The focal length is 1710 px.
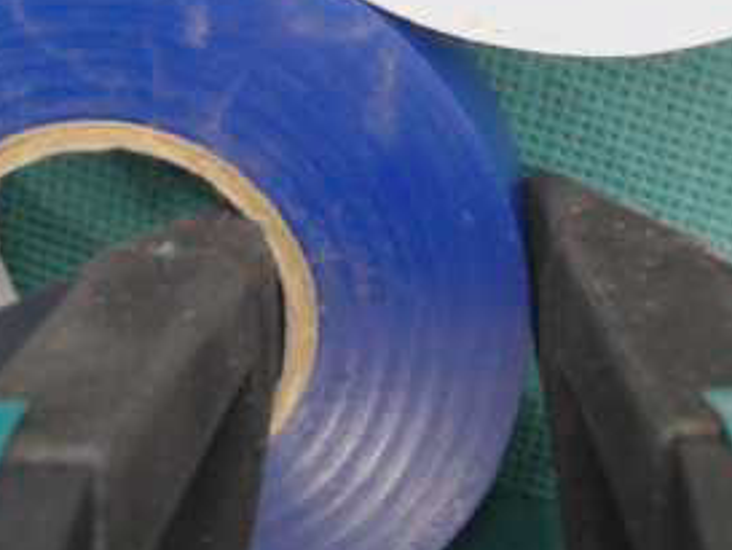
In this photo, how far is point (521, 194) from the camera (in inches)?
6.17

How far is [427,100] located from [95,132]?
27 millimetres

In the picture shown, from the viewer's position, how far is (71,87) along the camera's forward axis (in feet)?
0.447

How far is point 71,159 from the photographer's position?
16.8 centimetres

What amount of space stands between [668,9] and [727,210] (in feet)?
0.103

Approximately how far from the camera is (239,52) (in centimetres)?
13.5

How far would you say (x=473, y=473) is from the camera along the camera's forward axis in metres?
0.149

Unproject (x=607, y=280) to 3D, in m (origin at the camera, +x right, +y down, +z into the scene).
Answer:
(0.017, 0.000, 0.121)

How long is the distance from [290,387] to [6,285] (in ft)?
0.119

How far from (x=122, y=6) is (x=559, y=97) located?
4.6 cm

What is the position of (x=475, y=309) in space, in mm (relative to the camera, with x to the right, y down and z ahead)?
(9, 3, 143)

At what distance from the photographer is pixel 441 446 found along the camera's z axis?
14.8cm

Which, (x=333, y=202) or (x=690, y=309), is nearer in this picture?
(x=690, y=309)

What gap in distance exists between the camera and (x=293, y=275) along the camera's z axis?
142 millimetres

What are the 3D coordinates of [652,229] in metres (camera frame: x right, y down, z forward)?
(0.023, -0.004, 0.134)

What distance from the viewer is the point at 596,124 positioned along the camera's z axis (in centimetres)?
16.1

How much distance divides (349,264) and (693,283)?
0.033 meters

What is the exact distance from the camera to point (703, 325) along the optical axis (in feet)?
0.353

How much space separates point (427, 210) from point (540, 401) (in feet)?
0.127
